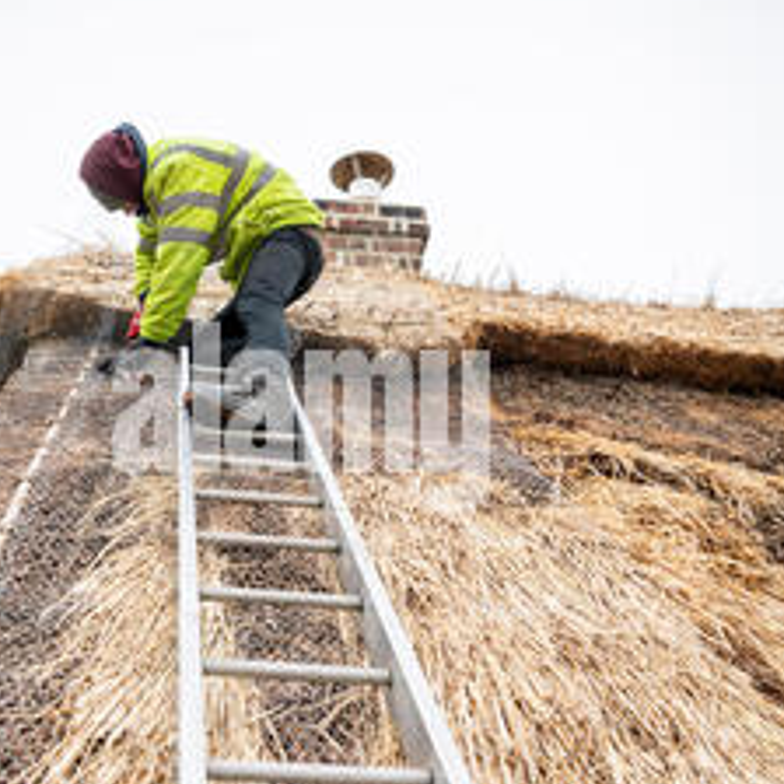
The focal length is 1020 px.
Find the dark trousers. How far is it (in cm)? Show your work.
Position in the image: (267, 295)
Edge pixels: (222, 362), (309, 236)
Apparent size = sqrt((309 - 222)^2 + (362 - 236)^2) = 153 px
Real size: about 51.1 cm
Depth = focal length * real size / apparent size = 1020 * 51.1 / 153 = 340.7 cm
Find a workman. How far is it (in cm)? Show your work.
Position in the image: (208, 232)
Edge pixels: (110, 134), (288, 351)
Apparent size = sqrt((288 - 110)^2 + (351 - 134)^2) = 281 px
Real size: about 94.1 cm
Depth = focal length * real size / apparent size = 1020 * 94.1 / 281 = 341.6 cm
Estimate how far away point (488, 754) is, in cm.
199.5
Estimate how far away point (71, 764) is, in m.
1.86
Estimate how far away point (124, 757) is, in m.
1.87
